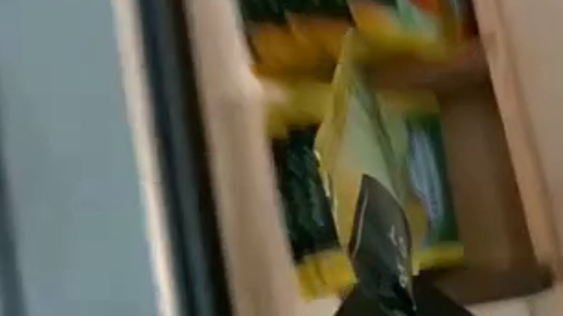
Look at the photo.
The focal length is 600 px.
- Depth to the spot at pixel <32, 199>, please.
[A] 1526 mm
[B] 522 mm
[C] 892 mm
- A
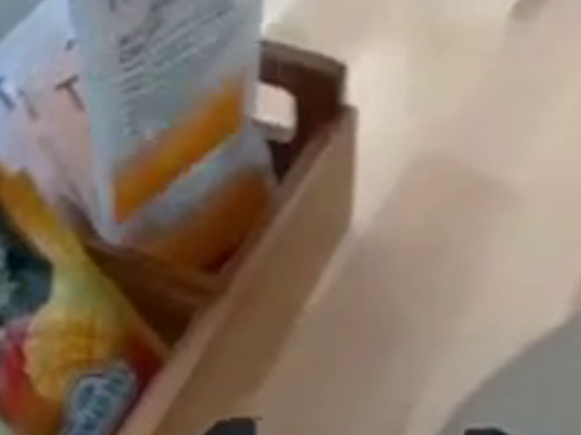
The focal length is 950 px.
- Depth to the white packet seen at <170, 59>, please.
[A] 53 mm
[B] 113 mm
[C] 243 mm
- C
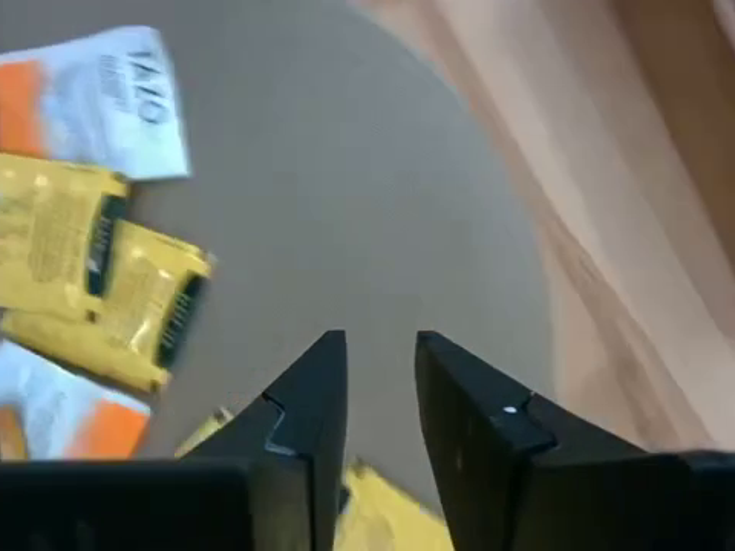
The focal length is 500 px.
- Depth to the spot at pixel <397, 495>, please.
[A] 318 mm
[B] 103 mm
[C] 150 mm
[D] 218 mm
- D
